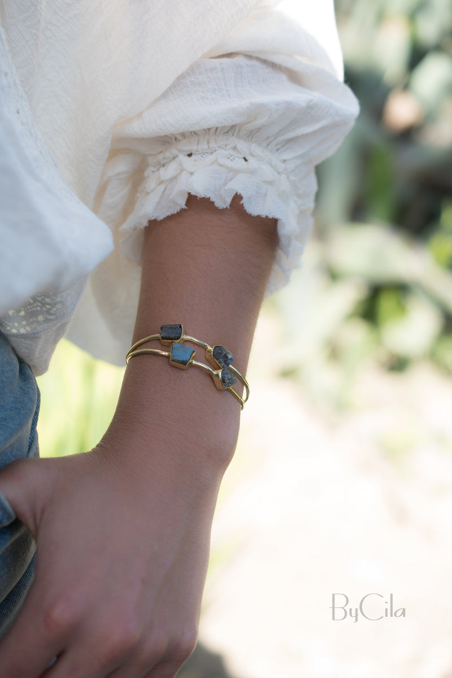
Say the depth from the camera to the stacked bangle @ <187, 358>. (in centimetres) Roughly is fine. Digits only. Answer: 39
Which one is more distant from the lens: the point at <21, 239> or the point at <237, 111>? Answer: point at <237, 111>
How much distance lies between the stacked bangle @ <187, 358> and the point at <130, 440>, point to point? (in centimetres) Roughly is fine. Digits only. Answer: 5
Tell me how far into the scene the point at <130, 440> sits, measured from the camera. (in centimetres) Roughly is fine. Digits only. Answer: 38
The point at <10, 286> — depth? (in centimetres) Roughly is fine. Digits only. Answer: 31
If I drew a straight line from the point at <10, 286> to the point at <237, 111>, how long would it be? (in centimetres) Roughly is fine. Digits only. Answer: 17
